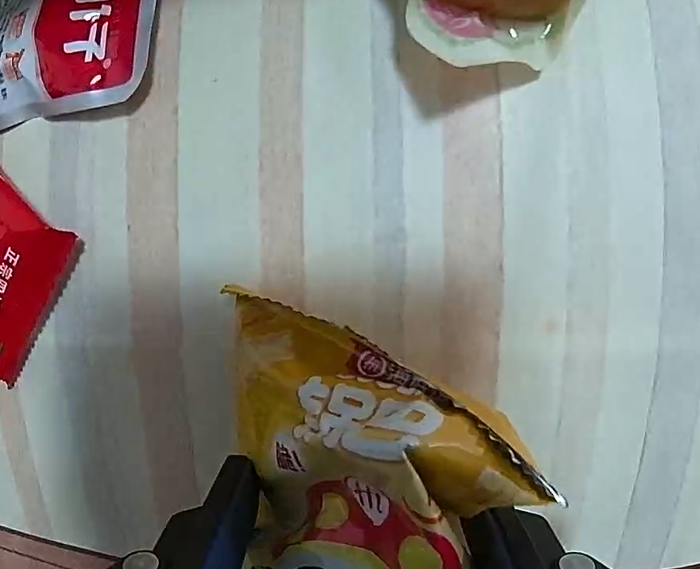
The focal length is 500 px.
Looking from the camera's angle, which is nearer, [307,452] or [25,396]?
[307,452]

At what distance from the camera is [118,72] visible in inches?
5.28

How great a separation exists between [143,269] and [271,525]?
0.086 meters

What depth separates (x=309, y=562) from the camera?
88mm

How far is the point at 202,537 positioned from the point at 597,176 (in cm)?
13.6

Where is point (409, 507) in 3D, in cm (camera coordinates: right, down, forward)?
(1.1, 4.1, 8.5)

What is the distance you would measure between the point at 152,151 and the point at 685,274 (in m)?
0.168

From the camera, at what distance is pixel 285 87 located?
13.5cm

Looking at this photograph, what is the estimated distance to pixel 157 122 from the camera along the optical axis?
0.138m

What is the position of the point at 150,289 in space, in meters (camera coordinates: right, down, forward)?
(-0.061, 0.001, 0.144)

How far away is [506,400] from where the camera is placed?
0.458 ft

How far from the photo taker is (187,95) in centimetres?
13.7

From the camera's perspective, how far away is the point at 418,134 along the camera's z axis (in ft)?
0.438

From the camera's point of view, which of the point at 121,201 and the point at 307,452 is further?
the point at 121,201

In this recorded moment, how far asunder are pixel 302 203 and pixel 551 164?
71 millimetres

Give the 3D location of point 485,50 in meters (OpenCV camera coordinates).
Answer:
(0.036, -0.065, 0.123)

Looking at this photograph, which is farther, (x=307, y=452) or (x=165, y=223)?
(x=165, y=223)

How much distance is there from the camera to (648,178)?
0.129 metres

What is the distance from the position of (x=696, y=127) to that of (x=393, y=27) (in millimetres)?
100

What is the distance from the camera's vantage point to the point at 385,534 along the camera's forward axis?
0.085 m

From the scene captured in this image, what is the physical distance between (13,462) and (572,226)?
0.705 feet
